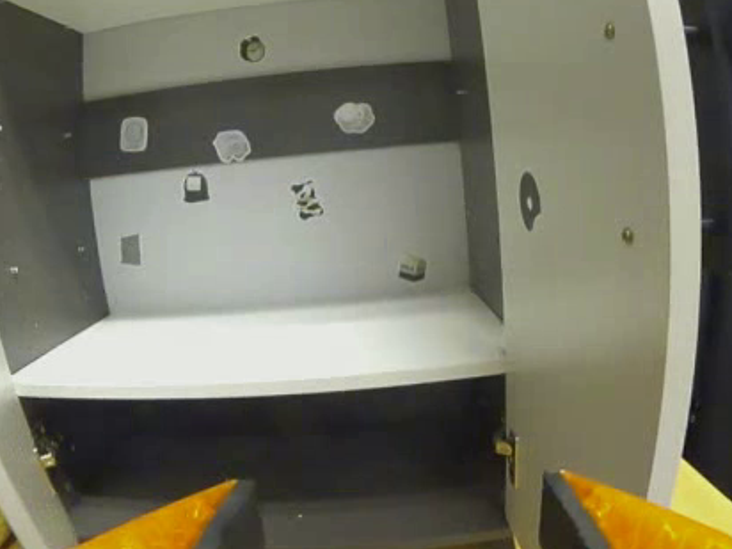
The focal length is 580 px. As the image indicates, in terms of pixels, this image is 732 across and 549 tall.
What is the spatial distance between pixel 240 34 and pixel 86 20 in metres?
0.217

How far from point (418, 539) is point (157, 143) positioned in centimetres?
63.7

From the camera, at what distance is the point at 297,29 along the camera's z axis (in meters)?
0.683

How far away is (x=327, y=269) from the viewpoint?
2.492ft

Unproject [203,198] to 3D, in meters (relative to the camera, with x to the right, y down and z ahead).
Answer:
(-0.219, -0.114, 0.737)

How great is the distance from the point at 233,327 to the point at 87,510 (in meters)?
0.315

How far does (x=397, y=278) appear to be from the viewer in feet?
2.504

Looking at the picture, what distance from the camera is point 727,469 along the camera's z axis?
3.562 feet

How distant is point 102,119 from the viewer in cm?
70.8

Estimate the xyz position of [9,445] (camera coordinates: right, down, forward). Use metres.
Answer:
(-0.335, 0.188, 0.439)

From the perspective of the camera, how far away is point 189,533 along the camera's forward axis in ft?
0.397

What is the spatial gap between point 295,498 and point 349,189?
44.1 centimetres

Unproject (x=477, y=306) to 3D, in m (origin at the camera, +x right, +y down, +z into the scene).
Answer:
(0.131, 0.044, 0.662)

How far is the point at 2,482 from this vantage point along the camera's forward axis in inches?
16.30

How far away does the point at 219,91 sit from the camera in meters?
0.703

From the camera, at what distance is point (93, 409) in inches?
25.70

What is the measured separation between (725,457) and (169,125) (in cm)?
138.5

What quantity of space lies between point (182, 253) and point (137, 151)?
0.170m
